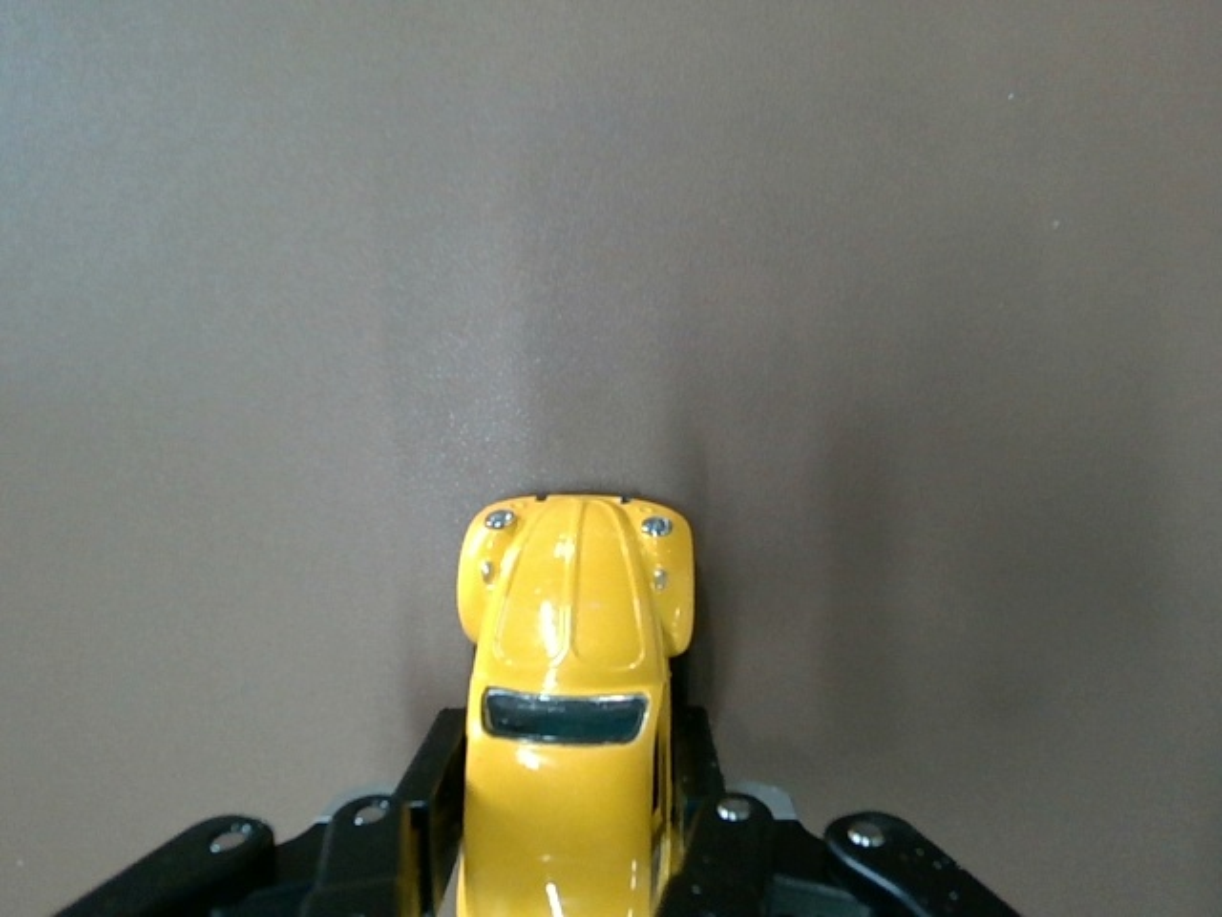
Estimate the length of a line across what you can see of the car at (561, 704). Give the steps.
Physical size ≈ 3.5 cm
Edge pixels: (468, 704), (671, 704)
Size in the image = 671 - 468 = 203 px
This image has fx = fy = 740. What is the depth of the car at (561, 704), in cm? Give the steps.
Distance = focal length * physical size / size in the image = 740 * 3.5 / 203 = 12.8 cm
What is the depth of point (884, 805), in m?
0.15
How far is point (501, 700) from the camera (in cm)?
12.7
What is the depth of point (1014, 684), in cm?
15.1
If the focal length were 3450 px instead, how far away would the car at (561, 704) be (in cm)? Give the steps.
Distance = focal length * physical size / size in the image = 3450 * 3.5 / 203 = 59.5 cm
